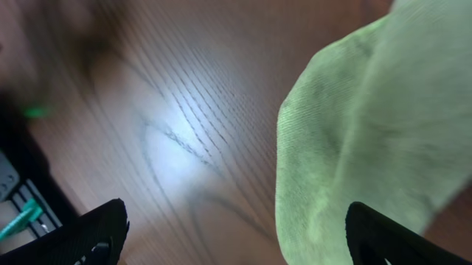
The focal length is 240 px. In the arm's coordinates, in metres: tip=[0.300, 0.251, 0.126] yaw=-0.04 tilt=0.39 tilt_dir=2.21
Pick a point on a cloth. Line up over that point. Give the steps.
Cloth: at (374, 126)
Going straight down, the gripper lands at: (270, 150)
Offset right in the picture ≈ 0.086 m
Offset up in the picture ≈ 0.026 m
Picture right, in the arm's axes = (cos(yaw), sin(yaw)) = (cos(-0.04), sin(-0.04)) = (0.999, -0.040)
Picture up, in the arm's axes = (-sin(yaw), cos(yaw)) = (0.040, 0.999)
Move = offset right * picture right + offset up * picture up = 0.086 * (0.999, -0.040) + 0.026 * (0.040, 0.999) = (0.087, 0.023) m
Goal = tip + move = (0.300, 0.251) + (0.087, 0.023) = (0.387, 0.274) m
Length of the move = sqrt(0.087^2 + 0.023^2) = 0.090 m
Lined up before the move (within 0.02 m)? 0.090 >= 0.02, so no
